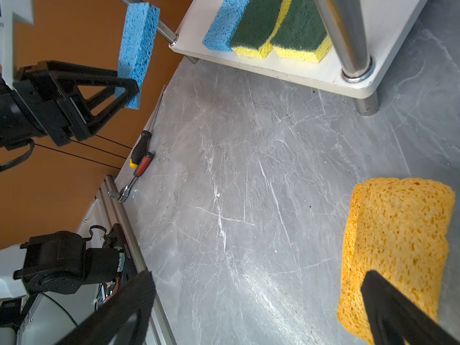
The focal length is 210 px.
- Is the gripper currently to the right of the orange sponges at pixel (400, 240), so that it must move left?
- Nope.
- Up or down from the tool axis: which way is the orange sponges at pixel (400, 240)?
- Move the gripper down.
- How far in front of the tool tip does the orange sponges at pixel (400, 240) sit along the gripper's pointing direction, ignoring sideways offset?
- Something like 42 millimeters.
